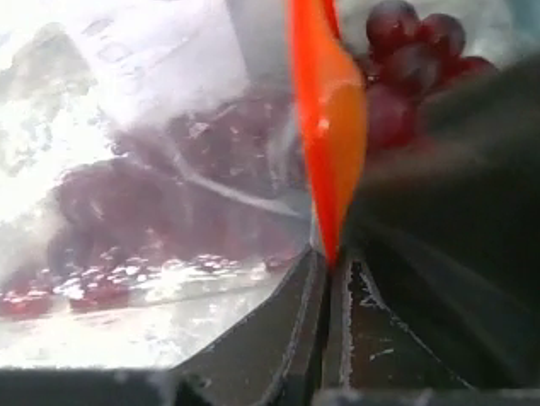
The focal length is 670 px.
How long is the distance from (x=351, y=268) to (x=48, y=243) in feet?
0.561

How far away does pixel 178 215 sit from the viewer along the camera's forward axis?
0.265m

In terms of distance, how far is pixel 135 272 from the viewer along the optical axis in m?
0.274

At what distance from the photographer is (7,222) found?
26.0 centimetres

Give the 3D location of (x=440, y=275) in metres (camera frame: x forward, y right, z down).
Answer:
(0.139, 0.036, 0.015)

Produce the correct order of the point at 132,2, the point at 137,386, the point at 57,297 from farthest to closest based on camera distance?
the point at 57,297, the point at 132,2, the point at 137,386

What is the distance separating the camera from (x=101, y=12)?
24.8 cm

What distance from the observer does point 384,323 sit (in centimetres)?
9.7

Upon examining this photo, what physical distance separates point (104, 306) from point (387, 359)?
8.32 inches

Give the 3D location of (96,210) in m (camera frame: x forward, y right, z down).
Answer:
(0.268, -0.066, 0.003)

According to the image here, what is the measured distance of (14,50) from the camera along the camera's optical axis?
244 millimetres

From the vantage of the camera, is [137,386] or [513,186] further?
[513,186]

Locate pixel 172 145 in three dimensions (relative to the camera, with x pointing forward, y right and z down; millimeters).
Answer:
(263, -36, -22)

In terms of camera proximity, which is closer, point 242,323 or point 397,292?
point 242,323

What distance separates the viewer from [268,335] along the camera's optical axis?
3.72 inches

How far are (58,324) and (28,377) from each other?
0.831 feet

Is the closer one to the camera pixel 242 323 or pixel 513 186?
pixel 242 323

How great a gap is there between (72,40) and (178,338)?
12.6cm

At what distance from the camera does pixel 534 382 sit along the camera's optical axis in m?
0.134

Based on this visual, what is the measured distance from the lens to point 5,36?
0.795 feet

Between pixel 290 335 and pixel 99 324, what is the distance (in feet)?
0.663

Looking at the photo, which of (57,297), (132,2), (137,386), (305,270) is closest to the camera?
(137,386)
